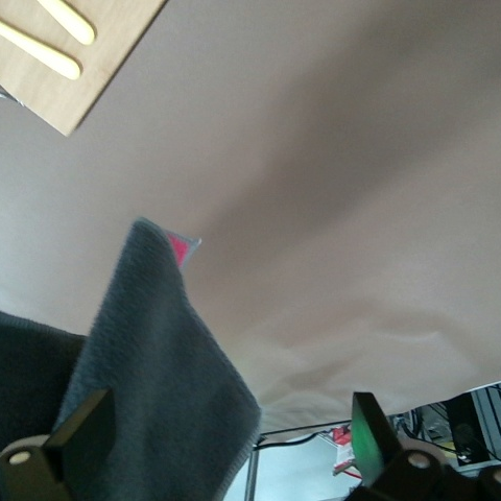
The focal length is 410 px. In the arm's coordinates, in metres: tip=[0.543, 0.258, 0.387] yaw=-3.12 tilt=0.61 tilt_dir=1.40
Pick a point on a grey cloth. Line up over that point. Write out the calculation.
Grey cloth: at (188, 412)
Where the gripper would land: (293, 79)
Offset right in the image ≈ -0.034 m
Offset up in the image ≈ -0.060 m
Image right, in the arm's axes = (cos(yaw), sin(yaw)) = (cos(-3.12), sin(-3.12)) = (-1.000, -0.022)
Image up, in the arm's axes = (-sin(yaw), cos(yaw)) = (0.022, -1.000)
Move = offset right × image right + offset up × image up = -0.034 × (-1.000, -0.022) + (-0.060) × (0.022, -1.000) = (0.033, 0.061) m
Goal = tip + move = (0.543, 0.258) + (0.033, 0.061) = (0.576, 0.319) m
Distance to move = √(0.033² + 0.061²) = 0.069 m
Already lined up (within 0.02 m)? 0.069 ≥ 0.02, so no
